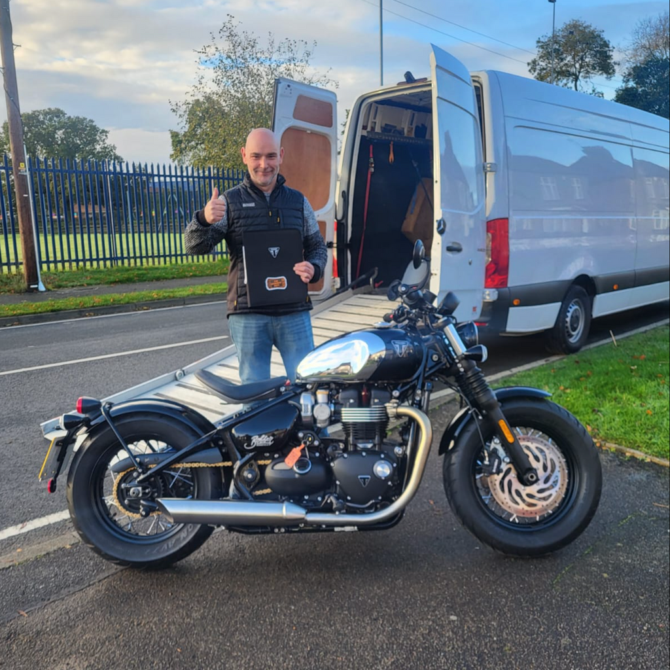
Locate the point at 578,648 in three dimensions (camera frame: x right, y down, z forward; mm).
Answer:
(941, 1208, 2391)

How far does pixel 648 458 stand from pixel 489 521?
5.94 ft

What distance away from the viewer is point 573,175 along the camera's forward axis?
6426 mm

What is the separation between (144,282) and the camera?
13789mm

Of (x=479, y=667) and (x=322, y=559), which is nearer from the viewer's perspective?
(x=479, y=667)

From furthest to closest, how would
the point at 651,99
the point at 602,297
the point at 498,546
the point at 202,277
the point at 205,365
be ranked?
1. the point at 651,99
2. the point at 202,277
3. the point at 602,297
4. the point at 205,365
5. the point at 498,546

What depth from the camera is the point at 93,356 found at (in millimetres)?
7098

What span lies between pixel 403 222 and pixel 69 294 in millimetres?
7259

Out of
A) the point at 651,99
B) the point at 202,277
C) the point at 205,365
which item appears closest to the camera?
the point at 205,365

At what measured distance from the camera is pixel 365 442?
2742 mm

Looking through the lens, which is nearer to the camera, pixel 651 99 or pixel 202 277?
pixel 202 277

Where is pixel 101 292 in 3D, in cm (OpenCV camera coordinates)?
(-455, -84, 1209)

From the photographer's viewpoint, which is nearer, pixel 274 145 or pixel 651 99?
pixel 274 145

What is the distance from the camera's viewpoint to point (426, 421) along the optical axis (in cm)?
266

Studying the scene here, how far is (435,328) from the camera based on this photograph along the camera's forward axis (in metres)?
2.85

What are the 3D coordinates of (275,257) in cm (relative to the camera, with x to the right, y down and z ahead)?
(-32, -41, 330)

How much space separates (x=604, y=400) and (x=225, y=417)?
136 inches

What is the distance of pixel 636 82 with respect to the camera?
88.8 feet

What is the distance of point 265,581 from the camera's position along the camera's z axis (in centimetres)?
281

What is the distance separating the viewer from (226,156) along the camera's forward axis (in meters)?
19.5

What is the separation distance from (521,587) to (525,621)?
239 millimetres

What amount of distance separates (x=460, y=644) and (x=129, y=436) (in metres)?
1.64

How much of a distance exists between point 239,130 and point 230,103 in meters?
1.04
